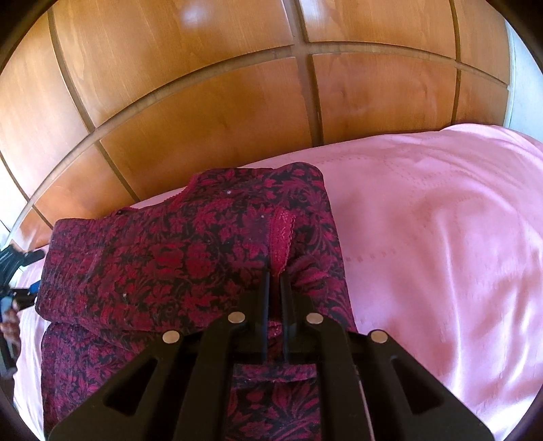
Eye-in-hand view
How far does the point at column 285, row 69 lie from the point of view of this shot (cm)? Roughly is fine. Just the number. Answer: 25
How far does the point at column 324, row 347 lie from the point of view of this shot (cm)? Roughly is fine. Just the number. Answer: 6
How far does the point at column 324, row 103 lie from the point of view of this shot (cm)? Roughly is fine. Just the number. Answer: 30
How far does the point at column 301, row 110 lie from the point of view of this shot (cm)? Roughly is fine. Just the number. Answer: 31
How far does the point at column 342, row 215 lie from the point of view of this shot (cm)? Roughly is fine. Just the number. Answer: 20
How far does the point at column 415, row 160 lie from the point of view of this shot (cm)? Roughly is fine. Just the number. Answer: 23
